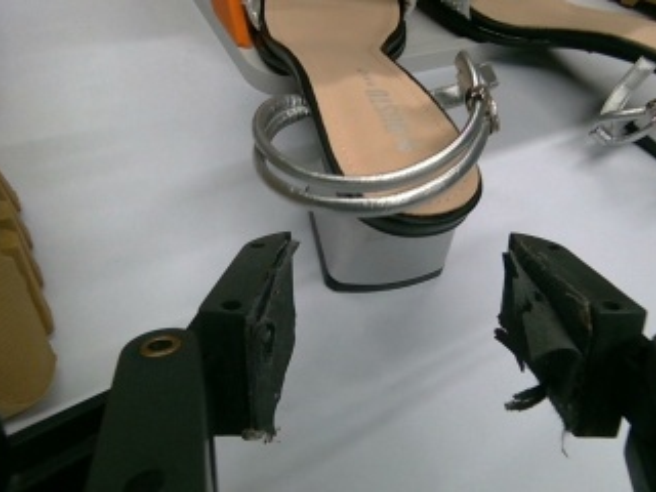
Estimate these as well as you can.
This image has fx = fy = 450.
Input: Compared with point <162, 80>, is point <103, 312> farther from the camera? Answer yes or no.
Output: No.
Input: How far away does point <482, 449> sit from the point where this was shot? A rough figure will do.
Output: About 15 cm.
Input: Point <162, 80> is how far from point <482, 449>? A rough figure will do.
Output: About 23 cm.
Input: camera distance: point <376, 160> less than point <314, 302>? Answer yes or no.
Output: Yes.
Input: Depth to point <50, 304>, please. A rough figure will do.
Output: About 16 cm.
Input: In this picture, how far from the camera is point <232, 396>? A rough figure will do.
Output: About 7 cm.
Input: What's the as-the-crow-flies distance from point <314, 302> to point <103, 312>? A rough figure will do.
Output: About 7 cm.
